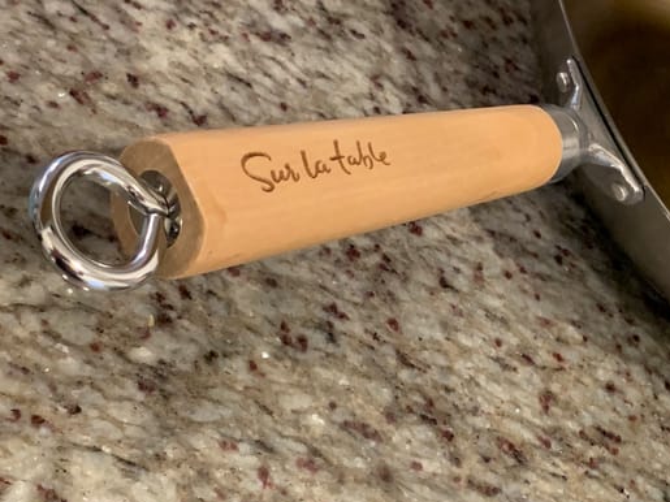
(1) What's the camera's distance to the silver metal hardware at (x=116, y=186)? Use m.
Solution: The z-distance from the camera to the silver metal hardware at (x=116, y=186) is 0.400 meters.
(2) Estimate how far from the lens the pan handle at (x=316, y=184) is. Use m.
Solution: The range from the camera to the pan handle at (x=316, y=184) is 0.423 meters.
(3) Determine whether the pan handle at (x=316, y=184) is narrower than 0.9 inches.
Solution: No
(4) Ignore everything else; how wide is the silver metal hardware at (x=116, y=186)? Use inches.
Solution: The real-world width of the silver metal hardware at (x=116, y=186) is close to 1.6 inches.
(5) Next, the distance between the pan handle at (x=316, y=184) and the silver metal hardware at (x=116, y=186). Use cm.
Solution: The 3D distance between the pan handle at (x=316, y=184) and the silver metal hardware at (x=116, y=186) comes to 5.8 centimeters.
